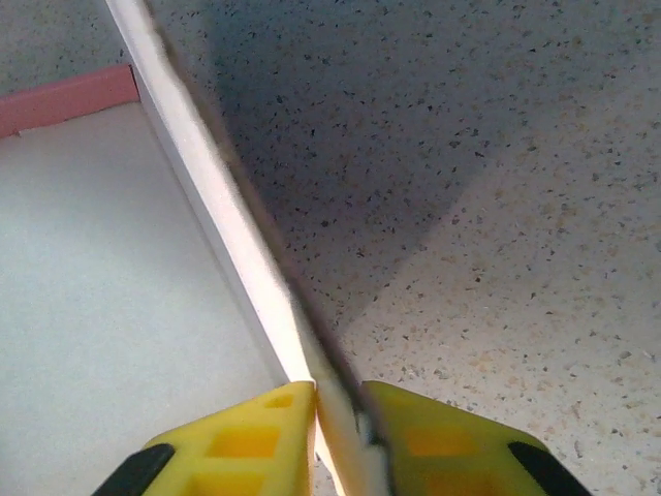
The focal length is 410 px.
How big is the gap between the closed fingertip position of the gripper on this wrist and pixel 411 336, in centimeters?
9.5

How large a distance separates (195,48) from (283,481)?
0.847 feet

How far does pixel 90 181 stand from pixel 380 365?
191mm

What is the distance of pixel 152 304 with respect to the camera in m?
0.21

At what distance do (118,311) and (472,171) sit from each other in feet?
0.63

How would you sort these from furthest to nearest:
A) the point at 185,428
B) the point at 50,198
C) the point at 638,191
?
the point at 50,198
the point at 638,191
the point at 185,428

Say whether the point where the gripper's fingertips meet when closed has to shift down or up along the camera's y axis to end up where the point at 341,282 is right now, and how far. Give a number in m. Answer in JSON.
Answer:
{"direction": "up", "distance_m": 0.020}

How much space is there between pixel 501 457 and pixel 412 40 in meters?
0.19

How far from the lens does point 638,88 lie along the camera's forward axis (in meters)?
0.15

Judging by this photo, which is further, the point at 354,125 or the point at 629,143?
the point at 354,125

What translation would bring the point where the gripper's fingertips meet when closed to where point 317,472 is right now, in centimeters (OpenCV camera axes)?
(-0.8, 7.1, 10.0)

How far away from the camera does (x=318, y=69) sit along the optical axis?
8.29 inches

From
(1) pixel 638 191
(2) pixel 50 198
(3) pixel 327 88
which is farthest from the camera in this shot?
(2) pixel 50 198

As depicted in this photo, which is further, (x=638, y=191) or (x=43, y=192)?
(x=43, y=192)

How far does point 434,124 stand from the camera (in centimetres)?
18.5

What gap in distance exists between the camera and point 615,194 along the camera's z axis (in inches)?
6.10

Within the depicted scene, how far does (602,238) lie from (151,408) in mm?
222

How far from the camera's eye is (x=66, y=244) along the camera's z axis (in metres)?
0.22

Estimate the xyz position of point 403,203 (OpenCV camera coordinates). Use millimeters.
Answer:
(33, -23, 188)

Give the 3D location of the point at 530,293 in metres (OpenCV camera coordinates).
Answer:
(0.081, 0.017, 0.164)

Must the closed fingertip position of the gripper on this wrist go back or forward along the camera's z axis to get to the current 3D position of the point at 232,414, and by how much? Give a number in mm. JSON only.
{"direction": "back", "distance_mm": 20}

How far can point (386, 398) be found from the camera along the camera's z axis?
0.08m

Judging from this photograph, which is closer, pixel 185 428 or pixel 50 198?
pixel 185 428

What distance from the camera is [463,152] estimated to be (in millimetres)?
179

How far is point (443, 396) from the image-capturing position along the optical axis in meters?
0.17

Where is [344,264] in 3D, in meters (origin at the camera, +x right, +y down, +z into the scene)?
(0.006, 0.006, 0.197)

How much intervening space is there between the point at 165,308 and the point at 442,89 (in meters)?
0.18
